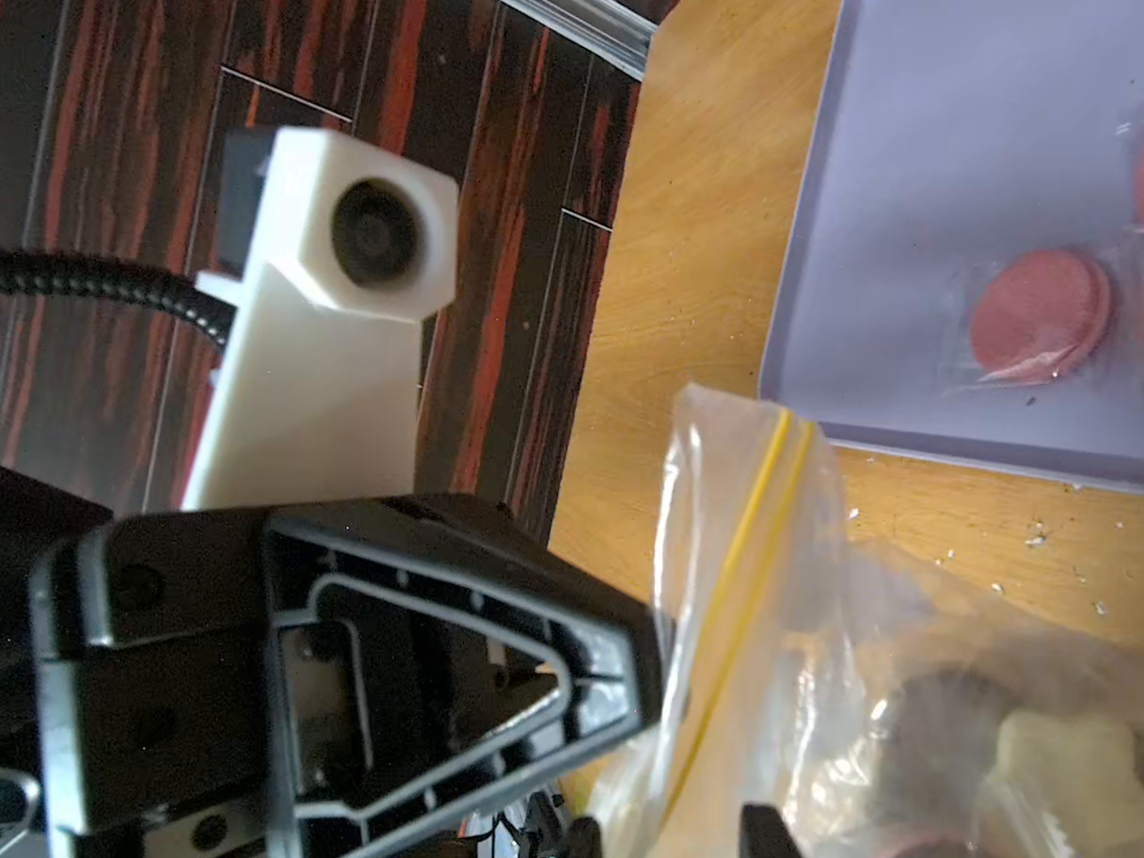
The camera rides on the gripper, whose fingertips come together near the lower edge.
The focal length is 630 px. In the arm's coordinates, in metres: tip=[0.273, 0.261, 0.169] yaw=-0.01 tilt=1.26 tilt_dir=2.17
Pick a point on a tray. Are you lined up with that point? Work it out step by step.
Tray: pixel (1008, 37)
Spot straight below the gripper: (661, 845)
Gap right in the image ≈ 0.018 m
Gap up in the image ≈ 0.275 m
Image right, in the arm's axes = (cos(yaw), sin(yaw)) = (cos(-0.01), sin(-0.01)) = (1.000, -0.010)
Image up, in the arm's axes = (-sin(yaw), cos(yaw)) = (0.010, 1.000)
Move = gap right × image right + gap up × image up = 0.018 × (1.000, -0.010) + 0.275 × (0.010, 1.000) = (0.021, 0.275) m
Goal = tip + move = (0.273, 0.261) + (0.021, 0.275) = (0.294, 0.536) m
Length of the move = √(0.021² + 0.275²) = 0.276 m
Lined up (within 0.02 m)? 0.276 ≥ 0.02, so no
